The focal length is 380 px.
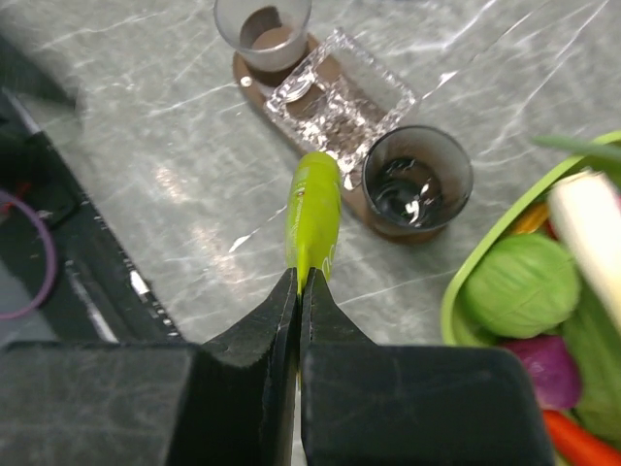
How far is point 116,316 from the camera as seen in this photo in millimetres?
432

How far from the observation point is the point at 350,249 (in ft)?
1.376

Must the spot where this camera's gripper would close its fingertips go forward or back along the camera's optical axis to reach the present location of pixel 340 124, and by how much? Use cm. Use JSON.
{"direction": "forward", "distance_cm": 18.1}

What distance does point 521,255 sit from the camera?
312 mm

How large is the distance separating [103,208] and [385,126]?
0.345m

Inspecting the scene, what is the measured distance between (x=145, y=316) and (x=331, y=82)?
0.322m

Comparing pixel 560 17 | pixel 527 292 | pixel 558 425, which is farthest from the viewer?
pixel 560 17

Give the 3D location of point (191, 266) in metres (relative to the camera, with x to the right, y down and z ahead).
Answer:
(-0.143, 0.040, 0.434)

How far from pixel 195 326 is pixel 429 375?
42.9 cm

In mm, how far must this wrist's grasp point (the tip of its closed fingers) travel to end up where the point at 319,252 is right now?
12

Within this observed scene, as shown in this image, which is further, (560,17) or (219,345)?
(560,17)

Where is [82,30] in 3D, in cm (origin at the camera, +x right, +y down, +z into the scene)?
(-30.2, -25.8, 48.6)

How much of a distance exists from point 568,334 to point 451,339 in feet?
0.437

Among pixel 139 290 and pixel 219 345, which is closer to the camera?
pixel 219 345

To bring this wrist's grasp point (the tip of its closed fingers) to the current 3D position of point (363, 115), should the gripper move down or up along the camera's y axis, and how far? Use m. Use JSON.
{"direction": "up", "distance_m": 0.118}

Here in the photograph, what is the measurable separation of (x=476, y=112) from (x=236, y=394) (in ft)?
1.479

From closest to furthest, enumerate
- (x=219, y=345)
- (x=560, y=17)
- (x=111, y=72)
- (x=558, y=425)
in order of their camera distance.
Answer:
(x=219, y=345) < (x=558, y=425) < (x=560, y=17) < (x=111, y=72)

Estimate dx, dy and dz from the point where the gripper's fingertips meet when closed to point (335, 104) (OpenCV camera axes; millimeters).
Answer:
(21, -129, 183)

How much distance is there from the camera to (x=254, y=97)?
1.392 feet

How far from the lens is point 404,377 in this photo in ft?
0.105

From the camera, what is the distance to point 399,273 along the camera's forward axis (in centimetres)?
41.2

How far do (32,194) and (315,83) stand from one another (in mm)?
371

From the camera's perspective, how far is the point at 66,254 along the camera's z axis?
0.446m

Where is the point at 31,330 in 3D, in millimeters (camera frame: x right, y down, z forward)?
(-332, 116, 438)

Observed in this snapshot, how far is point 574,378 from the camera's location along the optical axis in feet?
1.057

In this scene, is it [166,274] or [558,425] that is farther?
[166,274]

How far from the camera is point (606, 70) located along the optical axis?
16.52 inches
